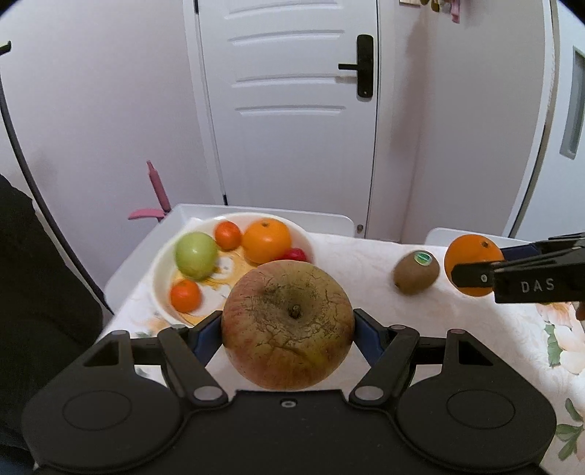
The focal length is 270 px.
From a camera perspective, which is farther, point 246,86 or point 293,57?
point 246,86

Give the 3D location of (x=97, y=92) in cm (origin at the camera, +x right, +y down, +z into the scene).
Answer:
(-57.9, -48.5, 55.1)

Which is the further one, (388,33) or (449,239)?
(388,33)

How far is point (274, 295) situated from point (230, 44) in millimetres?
1205

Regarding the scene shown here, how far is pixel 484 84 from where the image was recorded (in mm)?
378

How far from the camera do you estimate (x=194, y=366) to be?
73mm

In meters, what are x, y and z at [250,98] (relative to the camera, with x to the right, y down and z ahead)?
(-0.176, -0.680, 1.037)

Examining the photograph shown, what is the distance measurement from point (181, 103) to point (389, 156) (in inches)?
36.90

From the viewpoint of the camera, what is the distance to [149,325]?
0.269 m

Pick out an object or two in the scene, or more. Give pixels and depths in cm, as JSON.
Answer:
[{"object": "floral cloth", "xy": [366, 263], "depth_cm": 33.3}, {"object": "white bowl", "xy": [161, 270], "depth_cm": 30.2}, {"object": "kiwi", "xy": [416, 272], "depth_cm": 27.9}, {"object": "large brownish apple", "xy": [289, 323], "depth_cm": 11.7}]

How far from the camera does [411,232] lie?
3.714ft

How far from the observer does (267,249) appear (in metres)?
0.308

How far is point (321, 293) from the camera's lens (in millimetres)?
129

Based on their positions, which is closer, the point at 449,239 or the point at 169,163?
the point at 449,239

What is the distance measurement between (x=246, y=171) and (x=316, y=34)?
73.3 cm

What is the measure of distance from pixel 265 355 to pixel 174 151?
112.9cm

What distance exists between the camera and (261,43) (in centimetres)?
86.2

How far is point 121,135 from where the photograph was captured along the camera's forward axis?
2.333 feet
